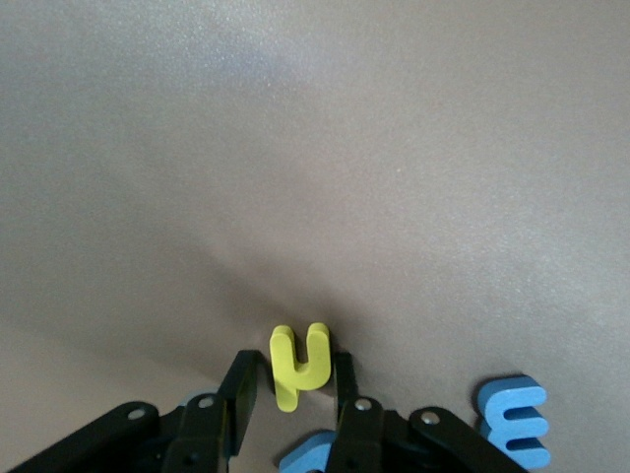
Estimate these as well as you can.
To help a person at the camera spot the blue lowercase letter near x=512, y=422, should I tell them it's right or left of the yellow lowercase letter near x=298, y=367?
right
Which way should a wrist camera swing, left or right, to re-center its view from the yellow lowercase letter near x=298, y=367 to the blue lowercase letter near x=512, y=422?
right
